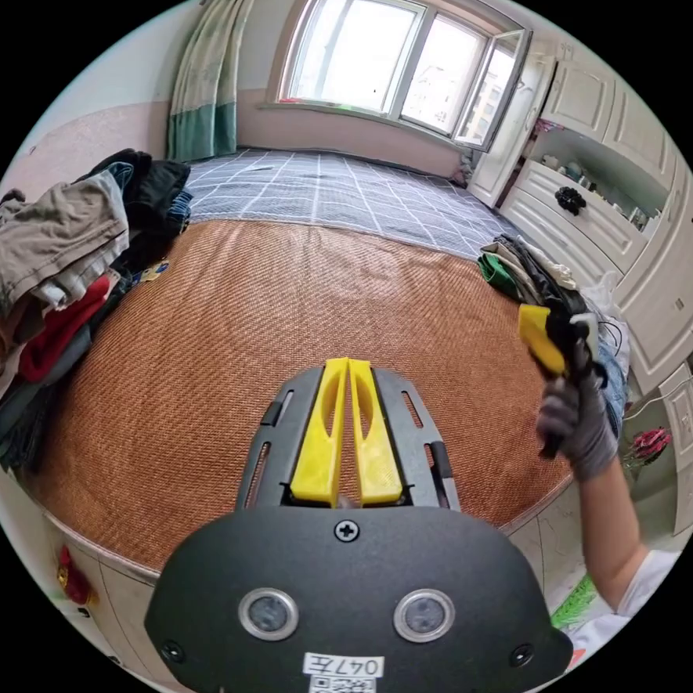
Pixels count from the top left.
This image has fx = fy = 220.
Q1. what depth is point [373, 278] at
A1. 1.39 m

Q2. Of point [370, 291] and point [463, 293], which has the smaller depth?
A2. Point [370, 291]

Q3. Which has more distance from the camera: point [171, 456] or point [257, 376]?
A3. Point [257, 376]

